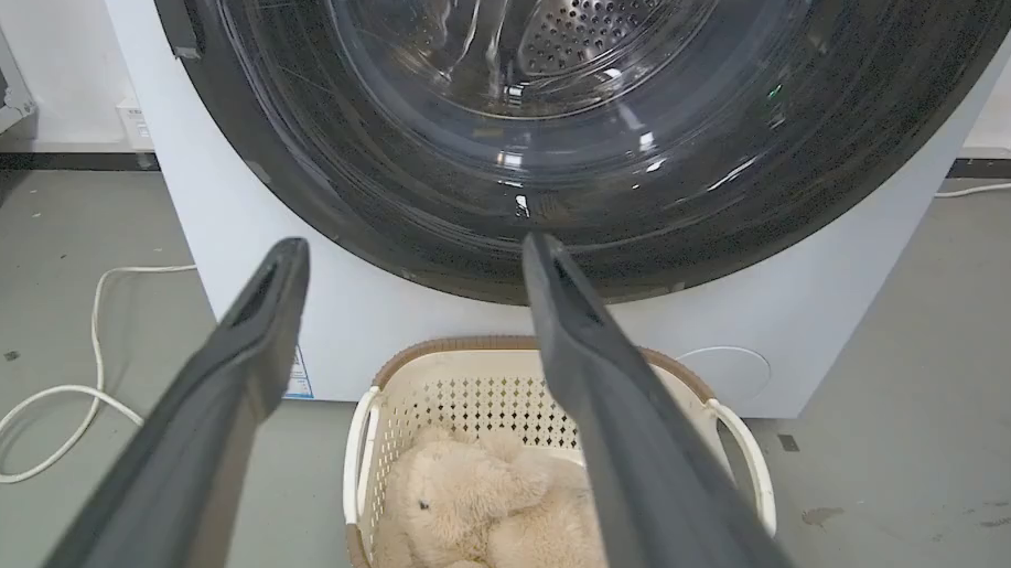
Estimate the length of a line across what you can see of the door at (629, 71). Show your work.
Physical size ≈ 47.6 cm
Endpoints: (186, 71), (985, 71)
Size in pixels = 985 − 186 = 799 px
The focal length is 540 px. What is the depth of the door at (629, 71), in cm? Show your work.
Distance = focal length × physical size ÷ size in pixels = 540 × 47.6 ÷ 799 = 32.2 cm
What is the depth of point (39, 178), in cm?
114.5
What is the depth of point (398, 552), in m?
0.416
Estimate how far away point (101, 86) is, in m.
1.030
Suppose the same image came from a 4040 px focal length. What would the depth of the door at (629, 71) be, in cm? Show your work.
Distance = focal length × physical size ÷ size in pixels = 4040 × 47.6 ÷ 799 = 240.7 cm
